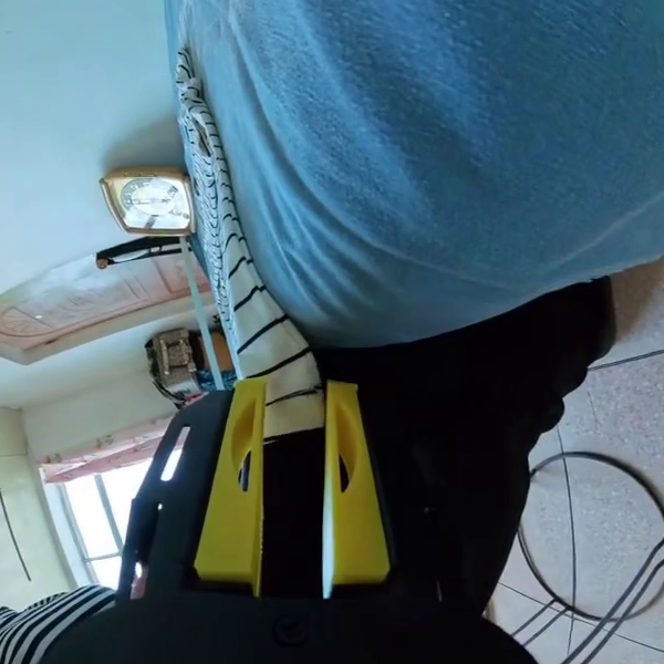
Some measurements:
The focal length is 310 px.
Which has more distance from the camera: the point at (53, 418) or the point at (163, 164)?
Answer:
point at (53, 418)
What is the true 3D distance from the point at (109, 253) to the point at (131, 288) in meters? A rough figure will do. Just the number.
Answer:
0.7
hey which is further back, the point at (175, 358) or the point at (109, 253)
Answer:
point at (175, 358)
Depth reading at the point at (131, 288) in meters? A rough figure will do. Just the number.
Answer:
2.2
